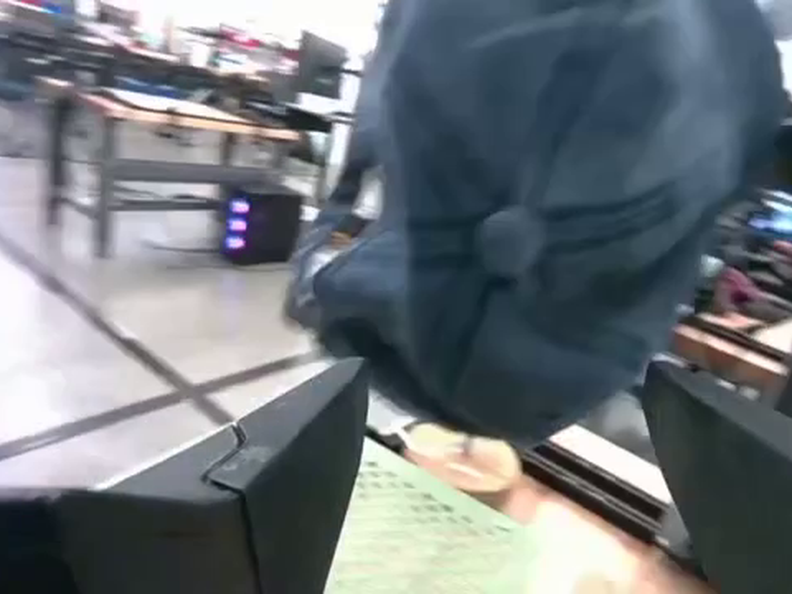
What forward distance along the gripper's pointing direction separates the fingertips from the blue hat at pixel (513, 221)? -> 0.042 m along the approach axis.
Need to align with the blue hat at pixel (513, 221): what's my horizontal and vertical correction? -> Shift 0.004 m right and 0.027 m up.
